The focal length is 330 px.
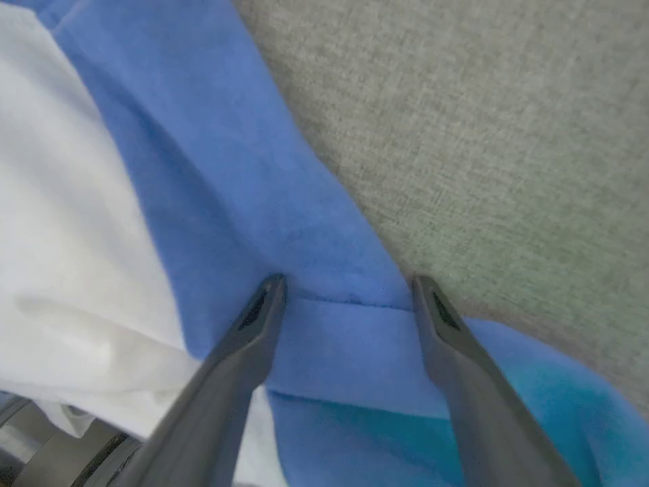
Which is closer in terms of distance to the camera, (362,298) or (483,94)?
(483,94)

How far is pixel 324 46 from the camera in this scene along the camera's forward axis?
78 mm

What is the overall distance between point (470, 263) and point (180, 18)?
0.09 m

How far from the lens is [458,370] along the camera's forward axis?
72mm

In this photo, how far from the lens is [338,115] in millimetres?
81

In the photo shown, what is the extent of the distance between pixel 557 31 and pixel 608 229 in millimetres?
48

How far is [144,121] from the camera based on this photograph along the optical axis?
9.1cm

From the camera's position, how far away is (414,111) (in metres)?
0.08

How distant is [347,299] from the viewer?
9.8 cm

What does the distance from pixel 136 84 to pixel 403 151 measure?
6.8 cm

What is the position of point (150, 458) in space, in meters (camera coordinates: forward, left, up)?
(0.059, 0.030, -0.037)

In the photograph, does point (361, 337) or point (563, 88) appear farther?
point (361, 337)

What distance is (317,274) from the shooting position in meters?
0.10

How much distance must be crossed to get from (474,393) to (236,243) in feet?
0.24

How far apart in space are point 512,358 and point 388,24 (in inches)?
3.55

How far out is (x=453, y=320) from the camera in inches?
3.26

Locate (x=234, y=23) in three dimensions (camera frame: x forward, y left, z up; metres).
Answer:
(0.080, 0.021, 0.052)

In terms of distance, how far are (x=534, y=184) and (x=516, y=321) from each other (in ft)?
0.12

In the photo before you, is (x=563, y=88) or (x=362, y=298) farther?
(x=362, y=298)

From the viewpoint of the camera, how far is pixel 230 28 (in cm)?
8.0

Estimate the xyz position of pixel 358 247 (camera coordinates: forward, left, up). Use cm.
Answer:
(9.0, -0.9, -0.1)
